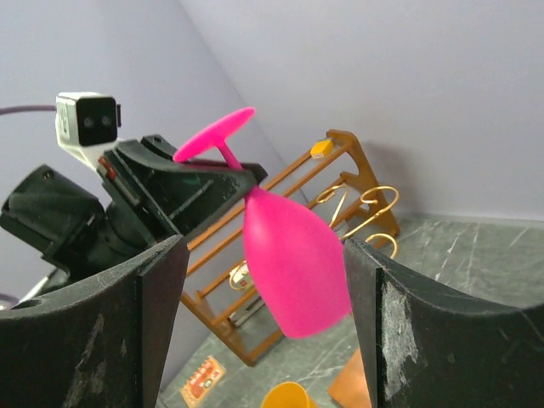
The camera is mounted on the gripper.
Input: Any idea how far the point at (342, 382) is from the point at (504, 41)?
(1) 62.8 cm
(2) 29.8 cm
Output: (1)
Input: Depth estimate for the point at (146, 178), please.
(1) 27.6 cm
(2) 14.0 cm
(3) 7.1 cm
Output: (1)
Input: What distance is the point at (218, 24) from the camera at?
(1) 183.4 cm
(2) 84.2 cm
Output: (2)
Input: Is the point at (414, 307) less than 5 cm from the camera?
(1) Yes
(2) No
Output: (2)
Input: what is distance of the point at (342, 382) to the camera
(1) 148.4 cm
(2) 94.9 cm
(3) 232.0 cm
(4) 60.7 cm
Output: (4)
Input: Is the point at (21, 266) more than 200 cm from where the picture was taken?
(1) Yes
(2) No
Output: (2)
